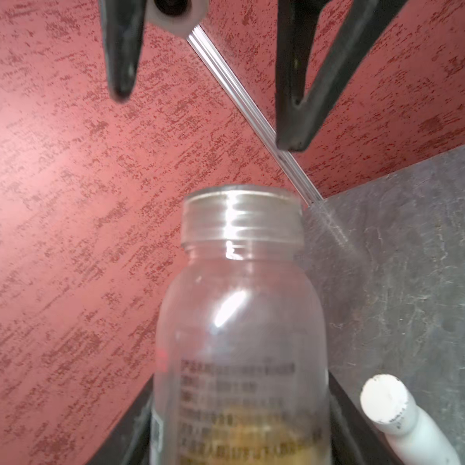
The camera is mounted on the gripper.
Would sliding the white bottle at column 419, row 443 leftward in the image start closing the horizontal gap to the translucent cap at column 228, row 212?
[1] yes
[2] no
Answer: 1
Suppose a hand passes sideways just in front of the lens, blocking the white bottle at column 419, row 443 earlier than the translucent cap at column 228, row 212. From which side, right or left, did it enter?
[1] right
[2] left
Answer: 1
